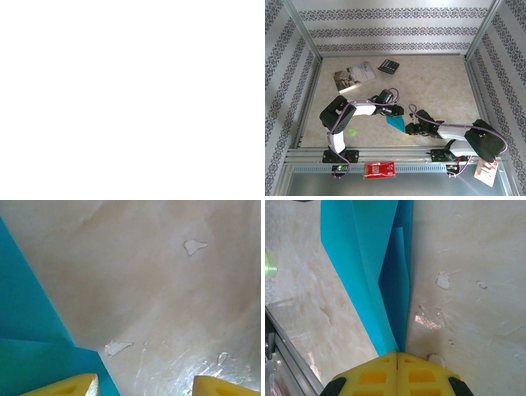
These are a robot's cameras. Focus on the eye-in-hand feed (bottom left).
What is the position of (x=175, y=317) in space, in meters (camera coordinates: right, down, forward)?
(0.019, 0.008, 0.132)

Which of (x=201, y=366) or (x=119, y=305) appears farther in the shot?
(x=201, y=366)

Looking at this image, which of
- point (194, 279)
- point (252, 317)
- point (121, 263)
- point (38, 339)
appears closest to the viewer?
point (38, 339)

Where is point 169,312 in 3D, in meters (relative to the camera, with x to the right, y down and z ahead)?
(0.016, 0.006, 0.129)

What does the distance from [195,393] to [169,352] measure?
0.149ft

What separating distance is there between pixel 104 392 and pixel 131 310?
0.095 feet

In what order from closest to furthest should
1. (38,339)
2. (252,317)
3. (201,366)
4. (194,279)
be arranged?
(38,339)
(194,279)
(201,366)
(252,317)

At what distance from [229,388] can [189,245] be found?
6.5 centimetres

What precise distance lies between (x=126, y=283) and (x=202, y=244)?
4.5cm

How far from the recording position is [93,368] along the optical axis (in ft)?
0.329

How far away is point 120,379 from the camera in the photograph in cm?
11.7

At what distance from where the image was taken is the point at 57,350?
8.9cm

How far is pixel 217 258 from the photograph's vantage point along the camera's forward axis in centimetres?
14.5

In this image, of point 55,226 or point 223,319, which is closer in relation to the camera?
point 55,226

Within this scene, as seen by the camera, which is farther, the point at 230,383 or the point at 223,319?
the point at 223,319

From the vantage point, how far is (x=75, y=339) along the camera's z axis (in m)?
0.098

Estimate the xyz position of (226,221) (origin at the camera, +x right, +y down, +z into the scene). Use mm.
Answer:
(45, -36, 143)

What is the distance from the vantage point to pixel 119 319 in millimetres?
109

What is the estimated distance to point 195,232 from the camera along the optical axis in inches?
5.06

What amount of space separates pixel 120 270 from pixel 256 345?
5.33 inches

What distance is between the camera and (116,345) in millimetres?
112

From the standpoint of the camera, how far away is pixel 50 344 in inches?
3.43
